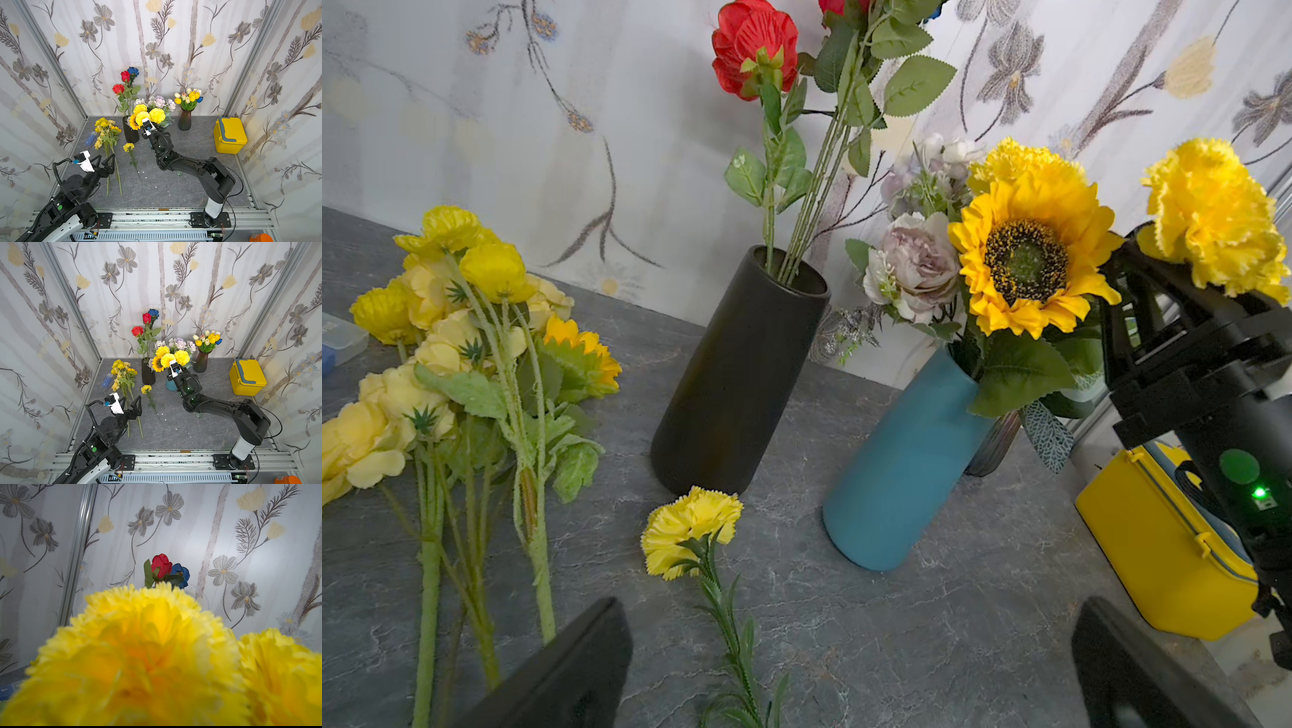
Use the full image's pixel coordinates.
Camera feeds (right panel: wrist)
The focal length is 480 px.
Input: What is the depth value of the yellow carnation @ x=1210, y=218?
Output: 20.6 cm
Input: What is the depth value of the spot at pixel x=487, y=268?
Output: 37.4 cm
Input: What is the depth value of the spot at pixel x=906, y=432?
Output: 39.7 cm
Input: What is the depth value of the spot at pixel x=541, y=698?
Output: 7.4 cm
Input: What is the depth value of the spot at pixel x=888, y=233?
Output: 27.4 cm
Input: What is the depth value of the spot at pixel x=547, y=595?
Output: 29.1 cm
